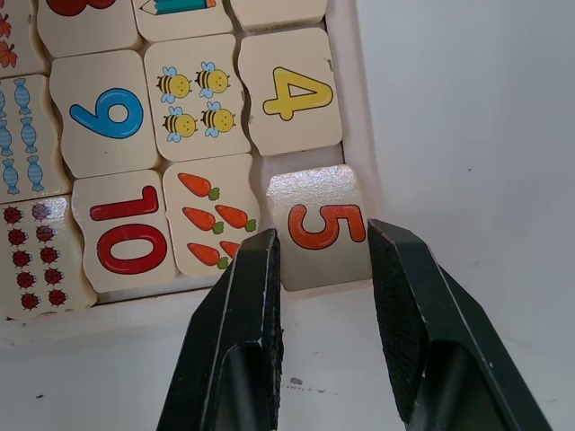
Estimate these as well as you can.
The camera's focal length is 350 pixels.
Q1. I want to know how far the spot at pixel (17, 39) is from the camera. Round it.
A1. 10 centimeters.

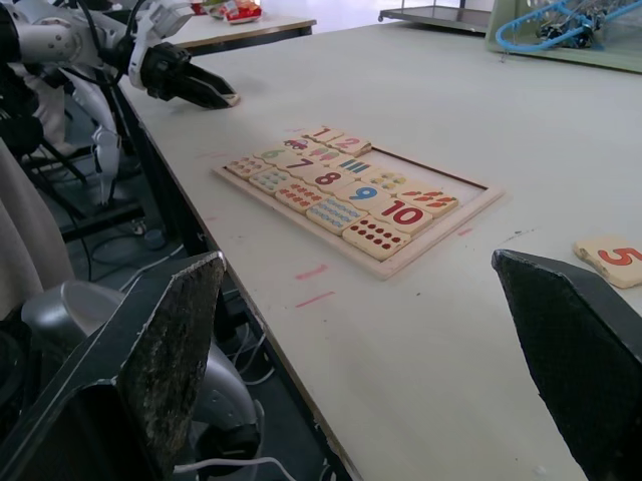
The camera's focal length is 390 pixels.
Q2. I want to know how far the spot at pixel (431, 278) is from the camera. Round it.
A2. 21 centimeters.

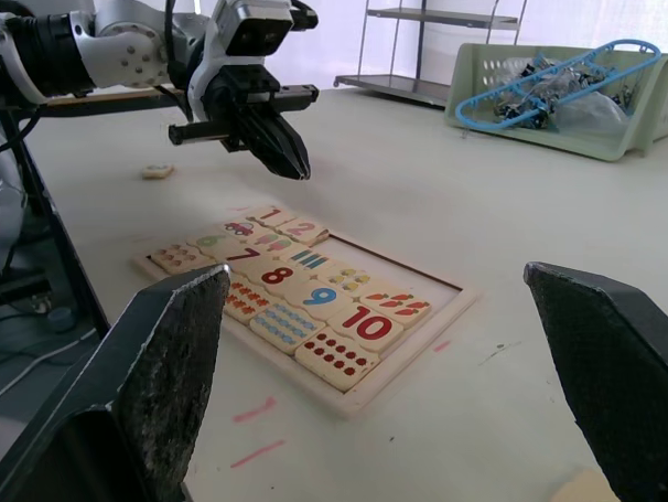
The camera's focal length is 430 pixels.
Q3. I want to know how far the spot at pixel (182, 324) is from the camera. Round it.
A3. 7 centimeters.

